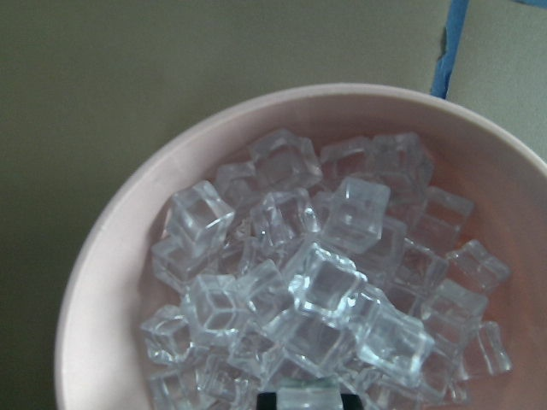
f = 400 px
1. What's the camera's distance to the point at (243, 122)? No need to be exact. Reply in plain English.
The distance between the lens and the point at (243, 122) is 14 cm.
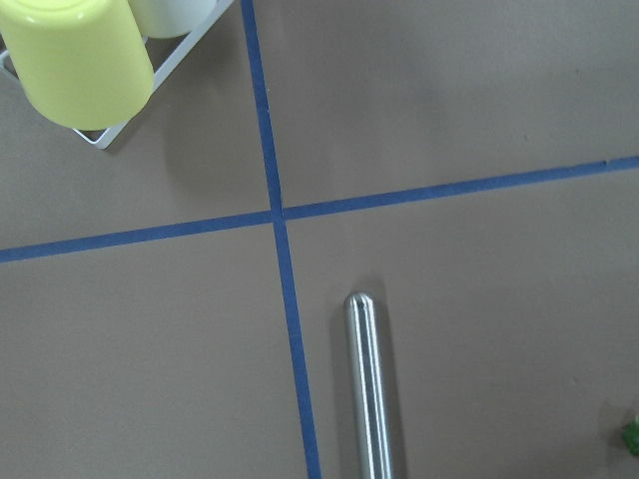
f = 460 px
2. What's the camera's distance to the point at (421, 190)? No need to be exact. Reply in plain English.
The distance between the lens and the point at (421, 190) is 36 cm.
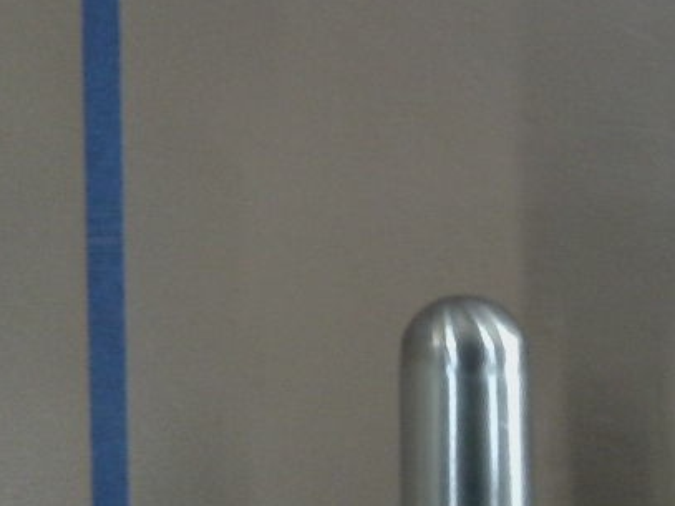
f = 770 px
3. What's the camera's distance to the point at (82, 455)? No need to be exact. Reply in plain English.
The distance between the lens and the point at (82, 455) is 22 cm.
